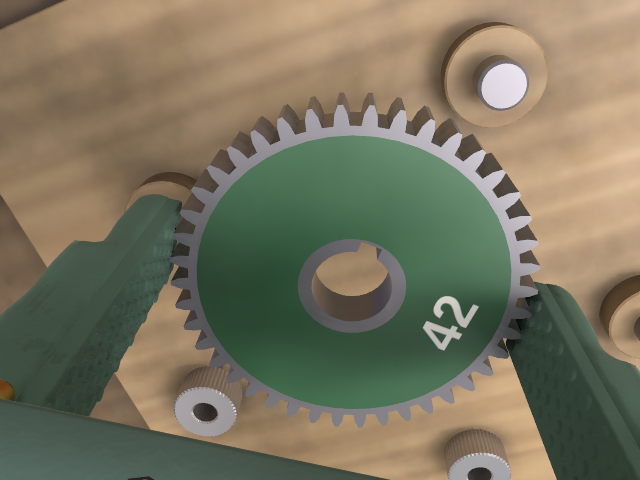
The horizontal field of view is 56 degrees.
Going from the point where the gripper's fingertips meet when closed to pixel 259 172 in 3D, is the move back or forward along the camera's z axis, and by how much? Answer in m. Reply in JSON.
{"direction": "back", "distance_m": 0.020}

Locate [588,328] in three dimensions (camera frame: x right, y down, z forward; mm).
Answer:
(60, 20, 133)

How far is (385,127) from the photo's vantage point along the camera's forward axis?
0.417ft

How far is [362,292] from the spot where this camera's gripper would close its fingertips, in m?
0.10

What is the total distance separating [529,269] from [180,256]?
8.2 cm

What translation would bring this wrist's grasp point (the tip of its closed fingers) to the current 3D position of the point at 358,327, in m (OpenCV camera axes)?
(0.002, 0.013, -0.004)

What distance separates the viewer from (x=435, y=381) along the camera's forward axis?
0.507 ft

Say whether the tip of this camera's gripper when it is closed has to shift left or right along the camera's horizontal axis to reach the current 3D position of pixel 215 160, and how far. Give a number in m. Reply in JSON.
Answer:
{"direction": "left", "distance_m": 0.031}

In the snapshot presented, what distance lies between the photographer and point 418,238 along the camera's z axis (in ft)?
0.45

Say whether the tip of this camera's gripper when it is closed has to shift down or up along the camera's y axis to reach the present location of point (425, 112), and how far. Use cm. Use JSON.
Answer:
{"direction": "up", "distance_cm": 3.7}

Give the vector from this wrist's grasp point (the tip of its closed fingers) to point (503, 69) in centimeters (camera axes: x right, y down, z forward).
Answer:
(5.0, -6.2, 3.5)

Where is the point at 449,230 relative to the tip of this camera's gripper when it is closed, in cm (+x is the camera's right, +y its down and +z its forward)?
(2.2, -1.1, -1.7)

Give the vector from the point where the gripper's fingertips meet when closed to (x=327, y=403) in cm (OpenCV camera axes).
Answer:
(-0.6, 3.5, 0.7)

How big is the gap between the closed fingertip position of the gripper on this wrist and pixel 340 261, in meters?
0.09

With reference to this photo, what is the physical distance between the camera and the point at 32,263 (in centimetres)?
26.9

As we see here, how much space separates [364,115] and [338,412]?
81mm

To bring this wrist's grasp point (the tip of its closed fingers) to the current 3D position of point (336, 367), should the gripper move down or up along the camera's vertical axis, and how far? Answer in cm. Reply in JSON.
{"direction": "down", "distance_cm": 2.4}

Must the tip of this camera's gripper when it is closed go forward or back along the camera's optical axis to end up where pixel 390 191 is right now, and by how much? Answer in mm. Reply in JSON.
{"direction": "back", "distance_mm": 20}

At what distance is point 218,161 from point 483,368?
3.29 inches

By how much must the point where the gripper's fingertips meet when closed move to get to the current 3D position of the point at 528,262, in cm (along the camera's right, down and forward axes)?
(4.1, -0.4, -1.4)
